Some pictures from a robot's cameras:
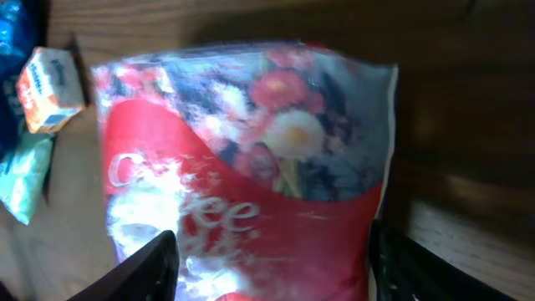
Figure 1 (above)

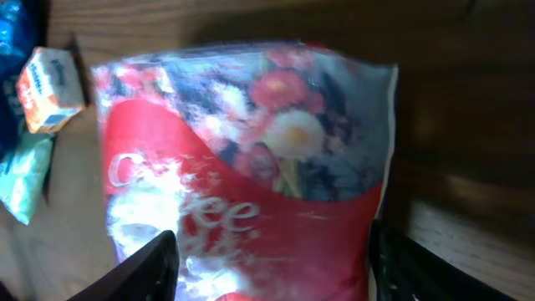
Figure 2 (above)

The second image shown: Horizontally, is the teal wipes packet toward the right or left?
Left.

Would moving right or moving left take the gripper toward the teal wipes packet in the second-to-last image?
Left.

